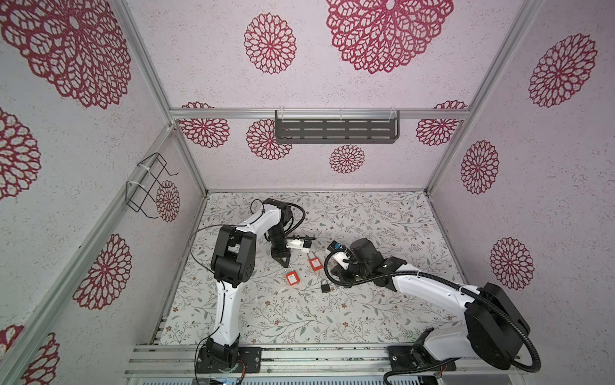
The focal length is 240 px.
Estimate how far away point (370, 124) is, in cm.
94.8
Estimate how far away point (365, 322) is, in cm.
83.6
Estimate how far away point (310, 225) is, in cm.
110.5
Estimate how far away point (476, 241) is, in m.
0.962
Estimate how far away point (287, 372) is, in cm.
74.6
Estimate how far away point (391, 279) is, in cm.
60.2
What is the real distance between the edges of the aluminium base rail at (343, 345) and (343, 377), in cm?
8.9
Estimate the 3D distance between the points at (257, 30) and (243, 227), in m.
0.623
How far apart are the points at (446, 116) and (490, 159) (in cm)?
23.7
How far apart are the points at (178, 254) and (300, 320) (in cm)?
62.3
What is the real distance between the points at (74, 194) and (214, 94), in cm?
55.7
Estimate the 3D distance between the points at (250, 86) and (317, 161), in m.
0.432
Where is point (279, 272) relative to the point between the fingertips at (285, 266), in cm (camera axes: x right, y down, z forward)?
-2.6, 3.0, 3.2
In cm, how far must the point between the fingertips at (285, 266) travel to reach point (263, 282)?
10.9
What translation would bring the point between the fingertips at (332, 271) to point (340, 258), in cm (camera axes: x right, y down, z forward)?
1.9, -6.5, -9.3
